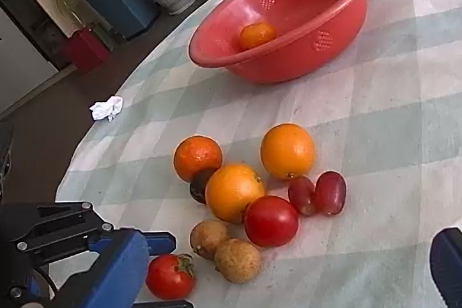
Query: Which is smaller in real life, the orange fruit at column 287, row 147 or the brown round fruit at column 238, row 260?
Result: brown round fruit
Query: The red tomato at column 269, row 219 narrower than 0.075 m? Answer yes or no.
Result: Yes
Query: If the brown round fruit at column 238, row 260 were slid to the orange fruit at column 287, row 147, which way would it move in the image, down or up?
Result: up
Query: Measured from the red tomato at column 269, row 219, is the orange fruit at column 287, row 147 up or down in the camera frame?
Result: up
